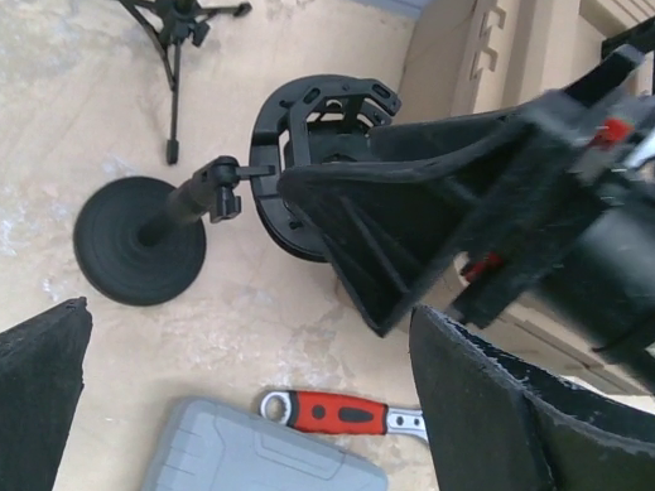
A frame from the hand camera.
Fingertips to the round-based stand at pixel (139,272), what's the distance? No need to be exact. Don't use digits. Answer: Three hundred thirteen millimetres.
